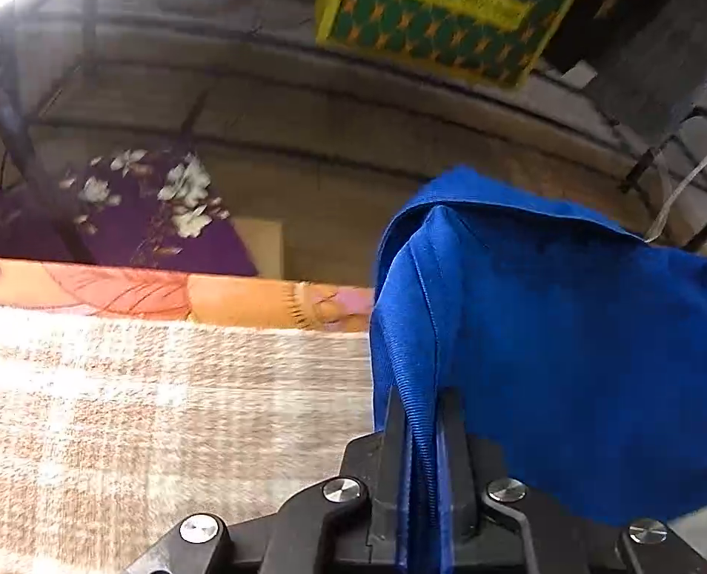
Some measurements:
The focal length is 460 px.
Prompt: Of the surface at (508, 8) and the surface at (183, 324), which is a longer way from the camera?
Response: The surface at (508, 8).

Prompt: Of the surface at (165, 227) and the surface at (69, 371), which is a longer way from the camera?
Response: The surface at (165, 227).

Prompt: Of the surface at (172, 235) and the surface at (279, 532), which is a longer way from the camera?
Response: The surface at (172, 235).

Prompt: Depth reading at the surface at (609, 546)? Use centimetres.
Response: 6.3 centimeters.

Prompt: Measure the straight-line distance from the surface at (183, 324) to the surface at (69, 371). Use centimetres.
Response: 5.8 centimeters.

